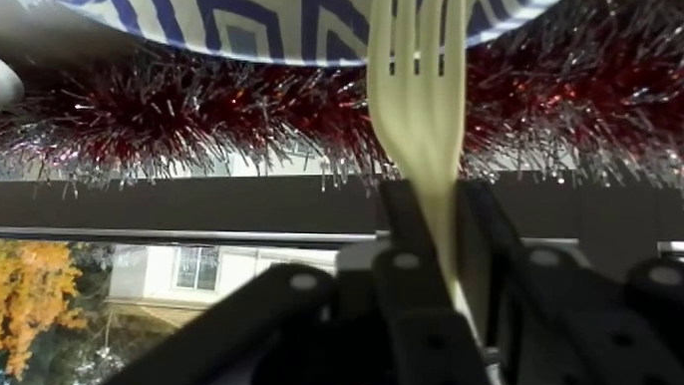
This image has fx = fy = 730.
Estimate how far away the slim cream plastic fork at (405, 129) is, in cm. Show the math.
Actual span ~ 2.0 cm
Edge pixels: (374, 130), (463, 128)
Apparent span = sqrt((463 - 374)**2 + (130 - 128)**2) = 89 px
Depth = focal length * actual span / apparent span = 730 * 2.0 / 89 = 16.4 cm
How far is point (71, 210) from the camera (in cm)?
64.2
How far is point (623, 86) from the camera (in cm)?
25.4
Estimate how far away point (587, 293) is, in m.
0.115
